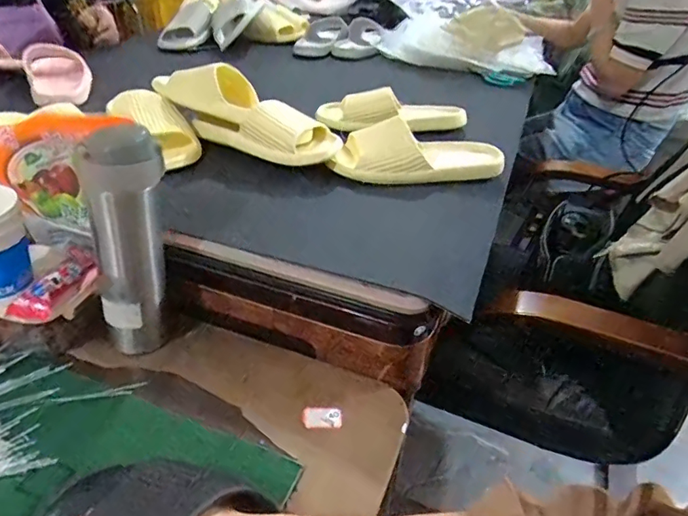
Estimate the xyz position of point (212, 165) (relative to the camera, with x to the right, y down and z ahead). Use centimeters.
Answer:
(-18.1, -12.7, 69.8)

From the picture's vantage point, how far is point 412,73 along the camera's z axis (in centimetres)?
115.1

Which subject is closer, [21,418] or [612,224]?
[21,418]

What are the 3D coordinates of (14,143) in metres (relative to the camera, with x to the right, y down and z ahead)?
(-0.324, -0.113, 0.499)

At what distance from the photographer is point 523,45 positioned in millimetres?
1322

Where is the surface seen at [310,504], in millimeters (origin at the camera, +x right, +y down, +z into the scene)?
(-27, 201, 413)

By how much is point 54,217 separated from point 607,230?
99.3 centimetres

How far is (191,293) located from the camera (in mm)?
573

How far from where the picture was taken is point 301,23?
1.405 metres

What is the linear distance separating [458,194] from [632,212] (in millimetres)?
527

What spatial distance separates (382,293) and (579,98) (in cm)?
117.4

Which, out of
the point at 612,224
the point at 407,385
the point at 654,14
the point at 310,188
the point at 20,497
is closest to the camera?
the point at 20,497

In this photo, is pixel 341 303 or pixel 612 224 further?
pixel 612 224

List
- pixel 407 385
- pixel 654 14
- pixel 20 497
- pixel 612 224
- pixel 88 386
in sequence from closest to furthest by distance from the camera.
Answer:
pixel 20 497 → pixel 88 386 → pixel 407 385 → pixel 612 224 → pixel 654 14

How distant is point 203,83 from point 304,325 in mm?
388

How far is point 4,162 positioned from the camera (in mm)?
519

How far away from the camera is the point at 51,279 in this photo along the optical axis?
0.497 meters

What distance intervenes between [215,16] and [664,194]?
108.4cm

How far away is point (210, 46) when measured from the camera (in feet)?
4.244

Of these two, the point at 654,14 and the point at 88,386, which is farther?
the point at 654,14

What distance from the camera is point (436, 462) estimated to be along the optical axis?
1.263m

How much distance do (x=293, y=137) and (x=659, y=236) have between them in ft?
1.966

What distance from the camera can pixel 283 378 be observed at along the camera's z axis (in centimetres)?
51.7
